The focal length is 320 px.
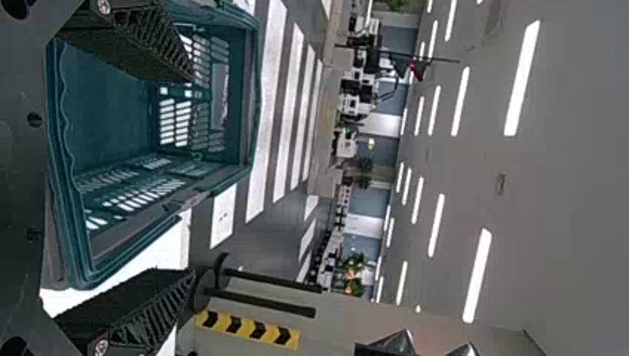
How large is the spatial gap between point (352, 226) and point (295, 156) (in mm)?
9379

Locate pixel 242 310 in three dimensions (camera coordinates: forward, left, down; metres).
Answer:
(2.538, 0.571, 1.065)

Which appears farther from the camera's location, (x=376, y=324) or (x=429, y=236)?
(x=429, y=236)

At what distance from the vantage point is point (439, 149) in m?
7.116

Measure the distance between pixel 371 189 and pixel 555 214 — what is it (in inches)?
433.56

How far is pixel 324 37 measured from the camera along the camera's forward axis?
5.883m

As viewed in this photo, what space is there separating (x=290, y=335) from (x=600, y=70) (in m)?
3.055

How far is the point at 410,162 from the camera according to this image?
10.790 meters

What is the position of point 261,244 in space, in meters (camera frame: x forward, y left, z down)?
(3.972, 0.652, 0.835)

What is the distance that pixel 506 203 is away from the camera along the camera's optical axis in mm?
3560

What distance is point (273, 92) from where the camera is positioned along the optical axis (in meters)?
3.457

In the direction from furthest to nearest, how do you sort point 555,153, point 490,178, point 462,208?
1. point 462,208
2. point 490,178
3. point 555,153

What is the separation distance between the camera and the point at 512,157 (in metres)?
3.574

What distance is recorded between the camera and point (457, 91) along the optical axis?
6.303 m

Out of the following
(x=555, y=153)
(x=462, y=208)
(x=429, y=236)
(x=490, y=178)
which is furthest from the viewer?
(x=429, y=236)

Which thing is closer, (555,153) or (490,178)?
(555,153)

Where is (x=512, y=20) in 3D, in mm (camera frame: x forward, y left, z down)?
(4208, -2613, -2071)

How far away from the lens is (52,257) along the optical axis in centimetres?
17.9

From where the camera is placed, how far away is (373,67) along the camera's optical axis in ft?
31.576

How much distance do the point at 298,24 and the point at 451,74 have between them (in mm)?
4379

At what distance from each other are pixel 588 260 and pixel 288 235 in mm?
4044

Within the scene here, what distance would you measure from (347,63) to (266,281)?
197.50 inches

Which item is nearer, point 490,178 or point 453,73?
point 490,178
